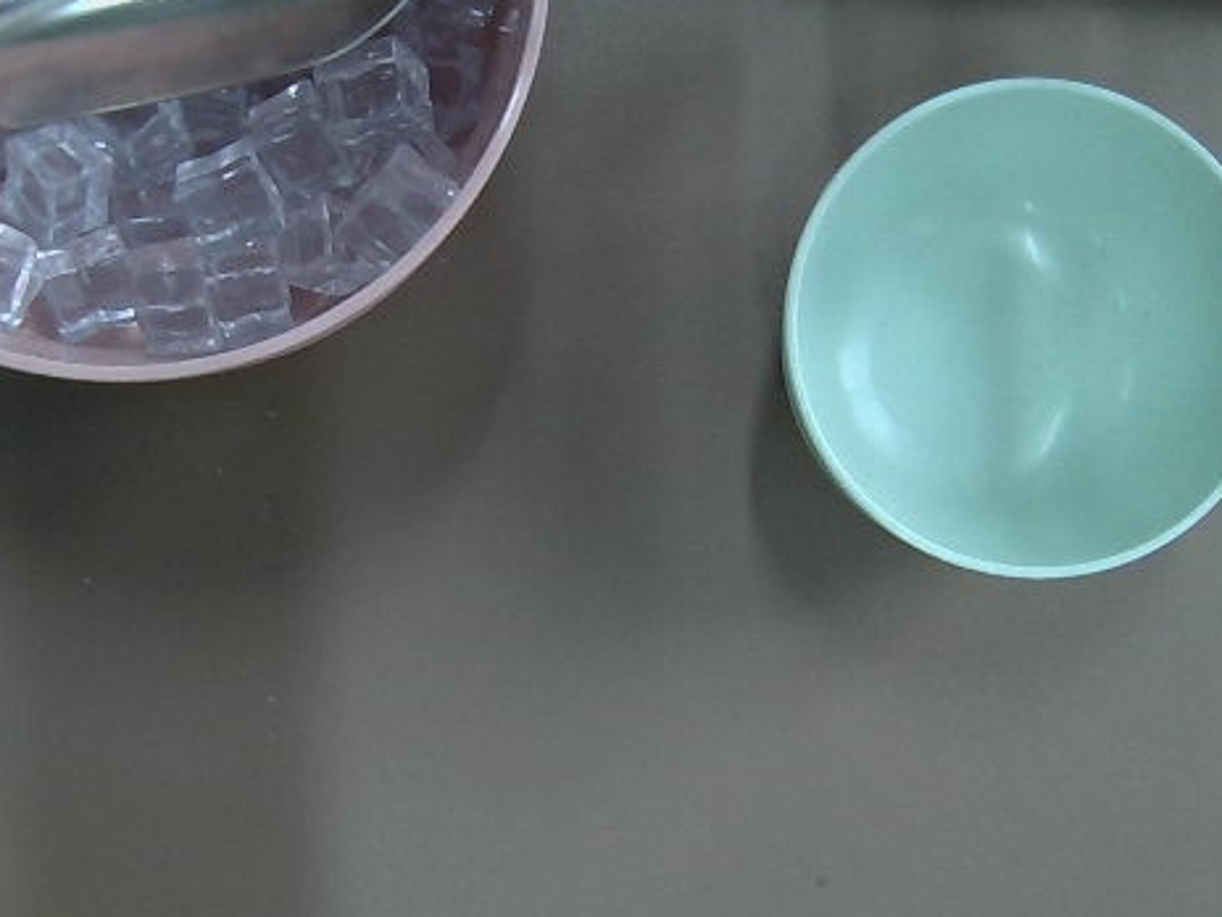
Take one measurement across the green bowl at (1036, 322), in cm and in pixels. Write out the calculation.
Physical size ≈ 13.4 cm
Opposite edges: (1033, 80), (1033, 575)
Apparent size = 575 - 80 = 495 px
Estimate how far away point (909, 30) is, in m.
0.383
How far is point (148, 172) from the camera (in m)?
0.318
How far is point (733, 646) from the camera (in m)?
0.377
